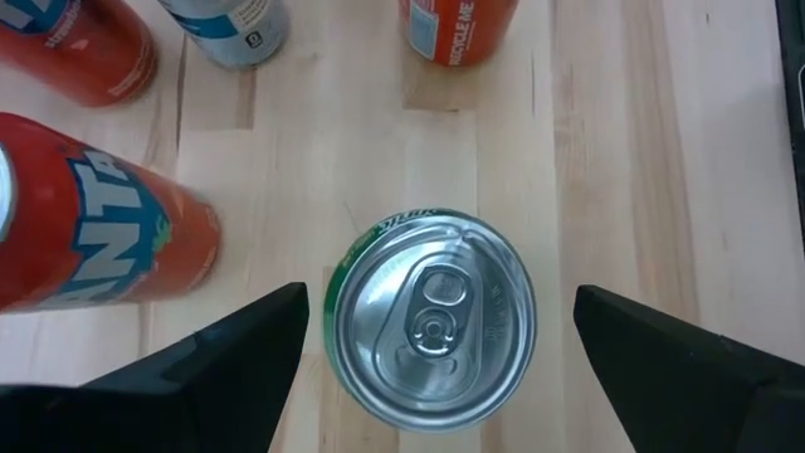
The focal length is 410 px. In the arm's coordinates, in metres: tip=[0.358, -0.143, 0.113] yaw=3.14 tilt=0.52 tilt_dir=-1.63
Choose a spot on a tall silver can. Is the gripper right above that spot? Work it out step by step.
Tall silver can: at (432, 306)
Going straight down, the gripper lands at: (443, 301)
Error right in the image: about -0.004 m
Error up in the image: about -0.001 m
Image right, in the arm's axes = (cos(yaw), sin(yaw)) = (cos(3.14), sin(3.14)) = (-1.000, 0.002)
Image up, in the arm's axes = (-sin(yaw), cos(yaw)) = (-0.002, -1.000)
Move = error right * image right + error up * image up = -0.004 * (-1.000, 0.002) + (-0.001) * (-0.002, -1.000) = (0.004, 0.001) m
Target = tip + move = (0.358, -0.143) + (0.004, 0.001) = (0.362, -0.142) m
Distance to move = sqrt(0.004^2 + 0.001^2) = 0.004 m
Lined up (within 0.02 m)? 0.004 < 0.02, so yes
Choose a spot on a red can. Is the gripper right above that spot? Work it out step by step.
Red can: at (110, 237)
Going straight down, the gripper lands at: (443, 301)
Error right in the image: about -0.112 m
Error up in the image: about 0.023 m
Image right, in the arm's axes = (cos(yaw), sin(yaw)) = (cos(3.14), sin(3.14)) = (-1.000, 0.002)
Image up, in the arm's axes = (-sin(yaw), cos(yaw)) = (-0.002, -1.000)
Move = error right * image right + error up * image up = -0.112 * (-1.000, 0.002) + 0.023 * (-0.002, -1.000) = (0.112, -0.023) m
Target = tip + move = (0.358, -0.143) + (0.112, -0.023) = (0.470, -0.166) m
Distance to move = sqrt(0.112^2 + (-0.023)^2) = 0.114 m
Lined up (within 0.02 m)? 0.114 >= 0.02, so no
